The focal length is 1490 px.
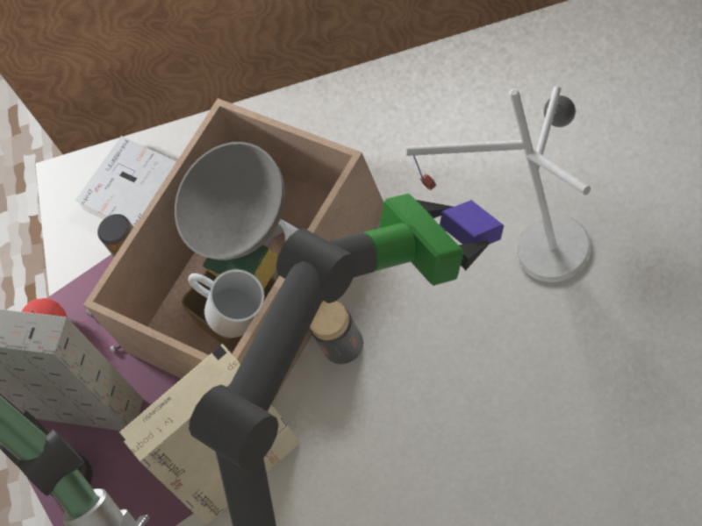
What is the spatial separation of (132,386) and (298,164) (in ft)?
1.395

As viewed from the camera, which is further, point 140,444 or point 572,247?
point 572,247

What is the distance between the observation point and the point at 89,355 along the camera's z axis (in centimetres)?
208.4

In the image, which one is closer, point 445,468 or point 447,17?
point 445,468

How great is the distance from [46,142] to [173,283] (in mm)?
1179

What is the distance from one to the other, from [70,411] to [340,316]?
432mm

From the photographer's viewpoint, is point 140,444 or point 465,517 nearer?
point 140,444

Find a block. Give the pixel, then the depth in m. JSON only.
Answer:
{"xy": [471, 223], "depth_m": 1.880}

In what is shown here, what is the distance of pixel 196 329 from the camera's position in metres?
2.294

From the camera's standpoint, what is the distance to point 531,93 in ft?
7.722

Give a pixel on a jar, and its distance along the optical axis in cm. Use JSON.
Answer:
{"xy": [336, 333], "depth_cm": 212.7}

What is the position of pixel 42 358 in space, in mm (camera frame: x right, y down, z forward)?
(-416, 130, 2018)

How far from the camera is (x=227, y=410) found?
159.4 cm

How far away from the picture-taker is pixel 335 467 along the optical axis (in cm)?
214.1

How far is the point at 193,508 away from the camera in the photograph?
208.6 centimetres

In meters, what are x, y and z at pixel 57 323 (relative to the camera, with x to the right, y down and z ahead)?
(-0.395, 0.082, 2.011)

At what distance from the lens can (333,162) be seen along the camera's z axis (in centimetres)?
223.4

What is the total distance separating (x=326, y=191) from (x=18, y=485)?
106.9 centimetres

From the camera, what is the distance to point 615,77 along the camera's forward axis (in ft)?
7.646
